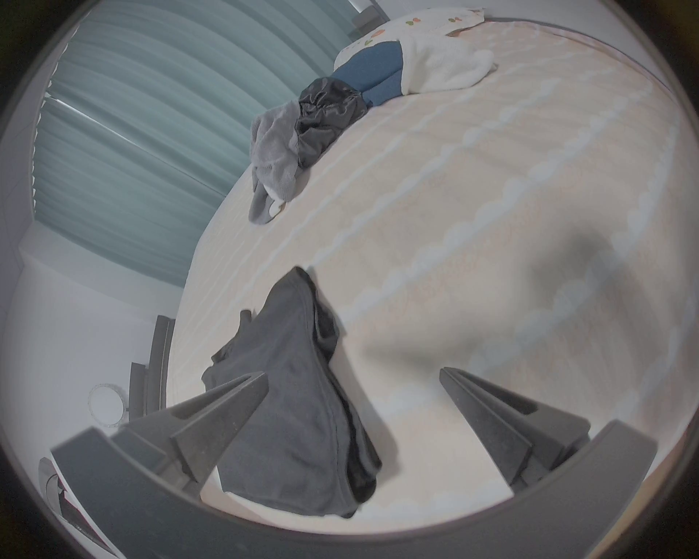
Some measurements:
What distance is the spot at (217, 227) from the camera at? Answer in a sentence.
Measured from the camera, the spot at (217, 227) is 0.792 m away.
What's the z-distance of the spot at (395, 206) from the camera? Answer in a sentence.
The camera's distance to the spot at (395, 206) comes out to 0.161 m.
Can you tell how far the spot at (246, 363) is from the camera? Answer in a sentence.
The spot at (246, 363) is at a depth of 0.197 m.
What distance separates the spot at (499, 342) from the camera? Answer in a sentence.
The spot at (499, 342) is at a depth of 0.085 m.
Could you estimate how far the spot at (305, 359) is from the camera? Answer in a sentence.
The scene depth at the spot at (305, 359) is 0.150 m.
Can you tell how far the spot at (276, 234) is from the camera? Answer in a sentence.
From the viewpoint of this photo, the spot at (276, 234) is 0.292 m away.
